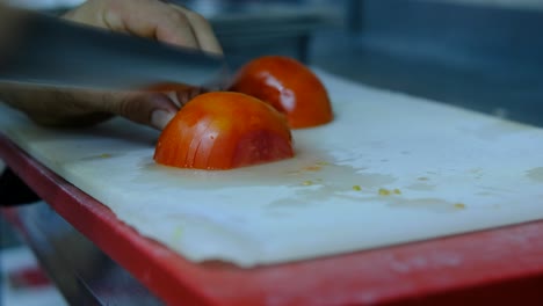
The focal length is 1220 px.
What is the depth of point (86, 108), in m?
0.708
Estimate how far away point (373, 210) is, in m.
0.539
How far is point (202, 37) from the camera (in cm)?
69.7
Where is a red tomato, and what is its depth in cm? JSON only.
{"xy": [224, 133], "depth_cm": 61.2}
